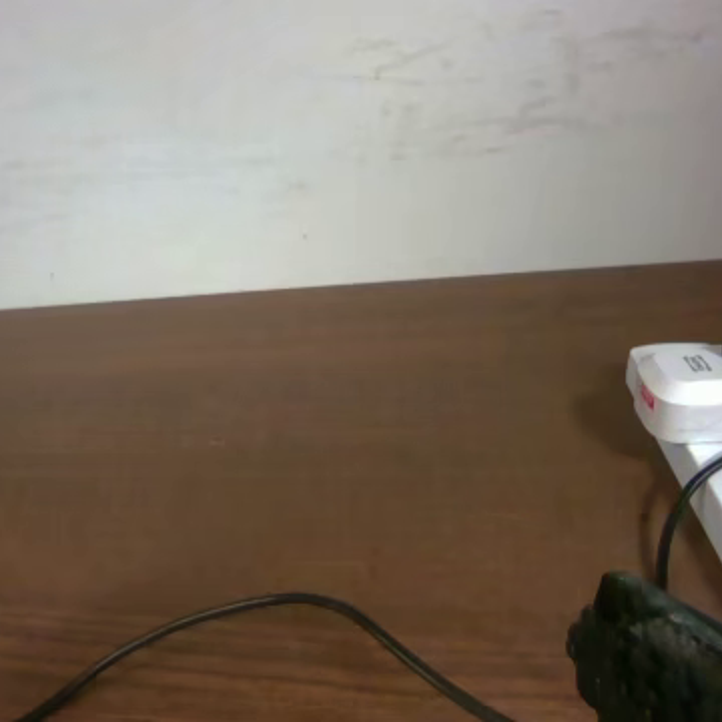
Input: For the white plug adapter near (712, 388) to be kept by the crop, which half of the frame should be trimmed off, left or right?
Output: left
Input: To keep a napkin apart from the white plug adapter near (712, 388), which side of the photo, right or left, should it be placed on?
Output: left
